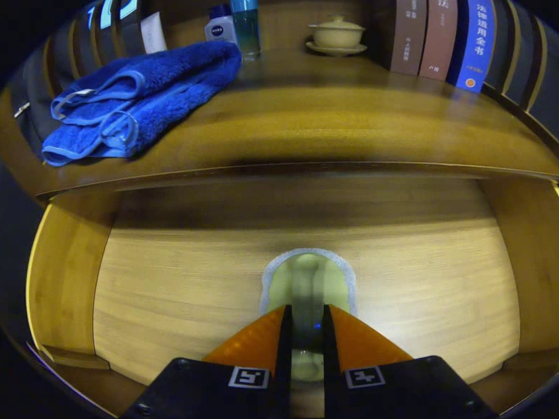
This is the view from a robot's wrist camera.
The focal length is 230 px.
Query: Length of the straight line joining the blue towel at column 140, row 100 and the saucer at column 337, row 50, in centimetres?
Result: around 25.1 cm
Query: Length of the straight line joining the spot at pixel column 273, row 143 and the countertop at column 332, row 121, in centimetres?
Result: around 4.0 cm
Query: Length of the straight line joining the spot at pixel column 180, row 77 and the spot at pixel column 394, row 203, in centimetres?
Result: around 23.3 cm
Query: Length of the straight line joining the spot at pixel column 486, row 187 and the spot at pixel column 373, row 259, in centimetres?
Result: around 17.7 cm
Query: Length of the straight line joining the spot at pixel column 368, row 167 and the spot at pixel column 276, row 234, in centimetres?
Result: around 12.1 cm
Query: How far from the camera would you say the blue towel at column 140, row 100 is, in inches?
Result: around 5.0 in
